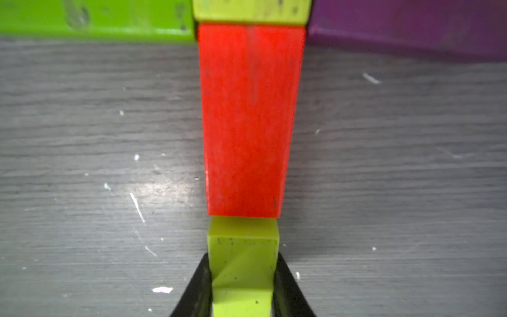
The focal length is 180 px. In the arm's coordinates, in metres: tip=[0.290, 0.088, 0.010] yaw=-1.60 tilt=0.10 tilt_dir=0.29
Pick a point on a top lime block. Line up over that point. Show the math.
Top lime block: at (140, 20)
Going straight down, the gripper lands at: (246, 261)
Gap right in the picture ≈ -0.028 m
Gap up in the picture ≈ 0.097 m
Picture right, in the arm's axes = (cos(yaw), sin(yaw)) = (cos(-1.60), sin(-1.60)) = (-0.029, -1.000)
Picture up, in the arm's axes = (-sin(yaw), cos(yaw)) = (1.000, -0.029)
Move = gap right × picture right + gap up × picture up = -0.028 × (-0.029, -1.000) + 0.097 × (1.000, -0.029) = (0.098, 0.025) m
Target = tip + move = (0.290, 0.088) + (0.098, 0.025) = (0.388, 0.113) m
Distance to move = √(0.098² + 0.025²) = 0.101 m
Lined up to begin with (within 0.02 m)? 0.101 ≥ 0.02, so no
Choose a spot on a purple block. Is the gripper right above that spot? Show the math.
Purple block: at (442, 30)
Going straight down, the gripper lands at: (246, 261)
Gap right in the picture ≈ 0.053 m
Gap up in the picture ≈ 0.095 m
Picture right, in the arm's axes = (cos(yaw), sin(yaw)) = (cos(-1.60), sin(-1.60)) = (-0.029, -1.000)
Picture up, in the arm's axes = (-sin(yaw), cos(yaw)) = (1.000, -0.029)
Move = gap right × picture right + gap up × picture up = 0.053 × (-0.029, -1.000) + 0.095 × (1.000, -0.029) = (0.093, -0.056) m
Target = tip + move = (0.290, 0.088) + (0.093, -0.056) = (0.383, 0.032) m
Distance to move = √(0.093² + (-0.056)²) = 0.109 m
Lined up (within 0.02 m)? 0.109 ≥ 0.02, so no
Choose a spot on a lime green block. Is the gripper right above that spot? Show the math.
Lime green block: at (243, 240)
Going straight down, the gripper lands at: (246, 261)
Gap right in the picture ≈ 0.000 m
Gap up in the picture ≈ 0.028 m
Picture right, in the arm's axes = (cos(yaw), sin(yaw)) = (cos(-1.60), sin(-1.60)) = (-0.029, -1.000)
Picture up, in the arm's axes = (-sin(yaw), cos(yaw)) = (1.000, -0.029)
Move = gap right × picture right + gap up × picture up = 0.000 × (-0.029, -1.000) + 0.028 × (1.000, -0.029) = (0.028, -0.001) m
Target = tip + move = (0.290, 0.088) + (0.028, -0.001) = (0.318, 0.087) m
Distance to move = √(0.028² + (-0.001)²) = 0.028 m
Lined up (within 0.02 m)? 0.028 ≥ 0.02, so no
